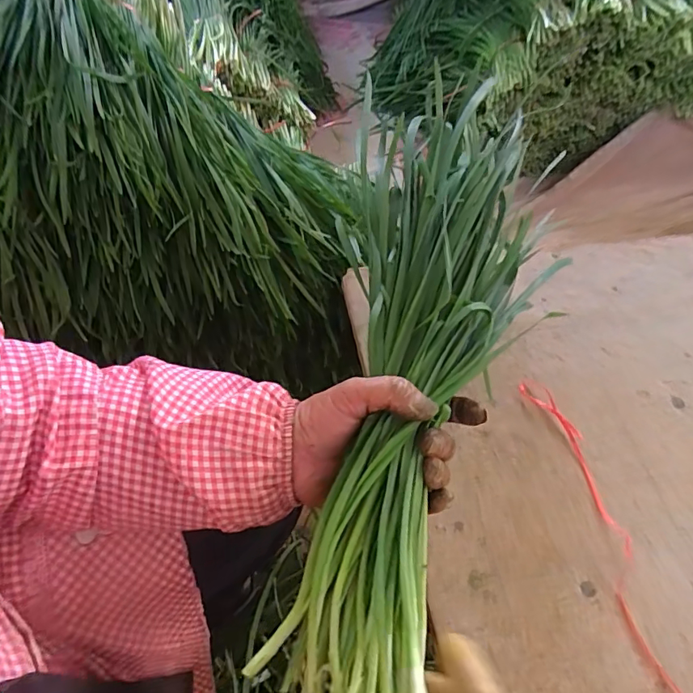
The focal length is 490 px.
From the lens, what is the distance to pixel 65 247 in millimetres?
491

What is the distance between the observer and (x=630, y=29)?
35.73 inches

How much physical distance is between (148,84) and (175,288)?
0.775 ft

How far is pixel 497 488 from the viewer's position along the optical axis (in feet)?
1.36

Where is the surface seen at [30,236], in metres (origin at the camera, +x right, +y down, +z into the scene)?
(-0.338, -0.117, 0.492)

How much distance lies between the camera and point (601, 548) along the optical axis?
1.297 feet

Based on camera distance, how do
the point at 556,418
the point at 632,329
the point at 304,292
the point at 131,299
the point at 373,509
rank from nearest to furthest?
1. the point at 373,509
2. the point at 556,418
3. the point at 632,329
4. the point at 131,299
5. the point at 304,292

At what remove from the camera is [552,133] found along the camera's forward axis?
3.578 ft

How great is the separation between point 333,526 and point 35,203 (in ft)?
1.54

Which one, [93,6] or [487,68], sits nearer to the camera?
[93,6]

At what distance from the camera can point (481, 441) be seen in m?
0.43

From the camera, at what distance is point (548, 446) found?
43.8 cm

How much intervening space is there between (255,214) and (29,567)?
462mm

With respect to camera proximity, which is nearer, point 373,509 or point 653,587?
point 373,509

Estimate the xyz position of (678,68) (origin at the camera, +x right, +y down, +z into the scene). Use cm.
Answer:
(59.3, -50.2, 97.9)

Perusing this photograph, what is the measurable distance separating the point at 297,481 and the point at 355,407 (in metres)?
0.06

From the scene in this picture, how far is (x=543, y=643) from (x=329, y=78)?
1.32 m

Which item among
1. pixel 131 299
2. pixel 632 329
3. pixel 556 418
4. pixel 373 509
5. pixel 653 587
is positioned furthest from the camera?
pixel 131 299

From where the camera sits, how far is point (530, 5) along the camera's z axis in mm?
972

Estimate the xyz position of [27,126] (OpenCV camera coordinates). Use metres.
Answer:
(-0.319, -0.219, 0.463)

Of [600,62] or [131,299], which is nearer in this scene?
[131,299]

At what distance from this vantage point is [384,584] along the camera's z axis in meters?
0.26

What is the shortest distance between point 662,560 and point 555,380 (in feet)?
0.52
